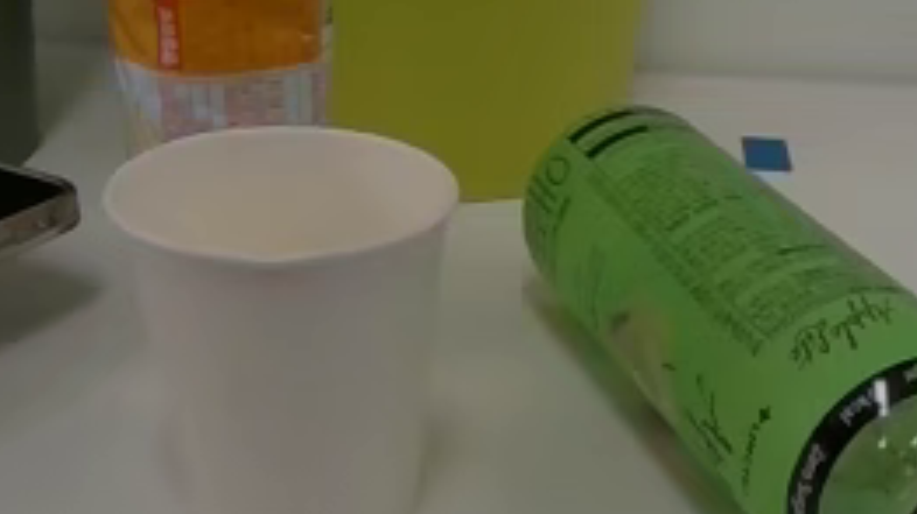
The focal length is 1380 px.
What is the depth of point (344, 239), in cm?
31.4
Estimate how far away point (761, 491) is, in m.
0.299
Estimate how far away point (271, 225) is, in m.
0.313
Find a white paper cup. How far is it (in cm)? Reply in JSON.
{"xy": [292, 319], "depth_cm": 26.6}
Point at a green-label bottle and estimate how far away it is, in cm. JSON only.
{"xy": [827, 403], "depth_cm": 28.4}
